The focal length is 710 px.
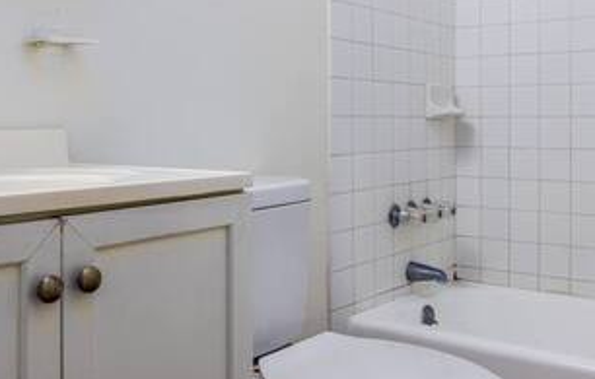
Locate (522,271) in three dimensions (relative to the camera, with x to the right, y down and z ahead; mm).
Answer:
(805, 292, 2499)

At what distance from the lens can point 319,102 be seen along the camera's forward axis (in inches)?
78.7

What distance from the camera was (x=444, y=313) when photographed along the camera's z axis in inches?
93.6

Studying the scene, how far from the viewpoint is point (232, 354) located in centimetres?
105

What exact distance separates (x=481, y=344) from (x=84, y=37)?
123cm

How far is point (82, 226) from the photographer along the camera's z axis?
2.85 feet

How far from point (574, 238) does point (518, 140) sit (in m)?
0.39

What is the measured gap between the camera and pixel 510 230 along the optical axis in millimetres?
2516

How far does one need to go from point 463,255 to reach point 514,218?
25cm

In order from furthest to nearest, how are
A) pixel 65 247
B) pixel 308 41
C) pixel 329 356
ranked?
pixel 308 41, pixel 329 356, pixel 65 247

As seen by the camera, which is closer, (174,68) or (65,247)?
(65,247)

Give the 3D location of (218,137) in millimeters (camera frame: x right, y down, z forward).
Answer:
(-182, -127, 1700)

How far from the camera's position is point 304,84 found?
1944mm

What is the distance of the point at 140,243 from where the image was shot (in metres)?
0.94

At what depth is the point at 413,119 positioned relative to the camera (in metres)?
2.35

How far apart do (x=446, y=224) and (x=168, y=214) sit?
1.78m

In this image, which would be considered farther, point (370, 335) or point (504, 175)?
point (504, 175)

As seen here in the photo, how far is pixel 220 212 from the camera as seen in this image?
1036mm

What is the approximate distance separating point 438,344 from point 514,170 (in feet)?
2.74

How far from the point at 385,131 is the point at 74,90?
1.10 metres

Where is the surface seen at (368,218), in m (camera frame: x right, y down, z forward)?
(0.22, 0.09, 2.19)

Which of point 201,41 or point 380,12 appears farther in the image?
point 380,12

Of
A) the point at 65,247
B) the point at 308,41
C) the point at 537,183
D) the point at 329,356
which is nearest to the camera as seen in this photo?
the point at 65,247
